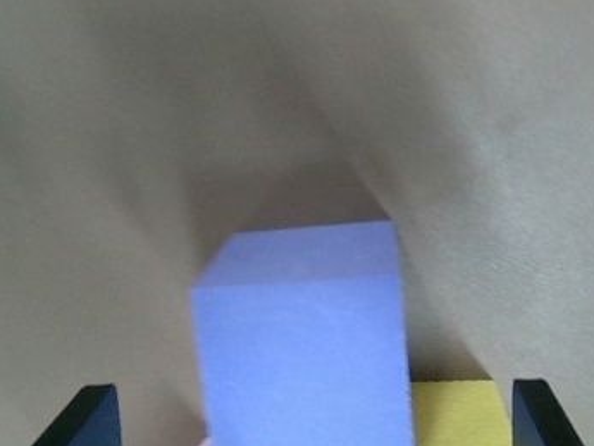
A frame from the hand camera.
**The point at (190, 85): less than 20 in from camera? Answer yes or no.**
Yes

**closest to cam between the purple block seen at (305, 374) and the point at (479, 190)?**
The purple block seen at (305, 374)

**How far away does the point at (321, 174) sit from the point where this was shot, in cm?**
23.6 cm

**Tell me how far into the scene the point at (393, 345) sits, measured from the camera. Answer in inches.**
7.3 in

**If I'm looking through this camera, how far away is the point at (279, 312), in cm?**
18.9 cm

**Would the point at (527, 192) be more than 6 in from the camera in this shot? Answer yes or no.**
Yes

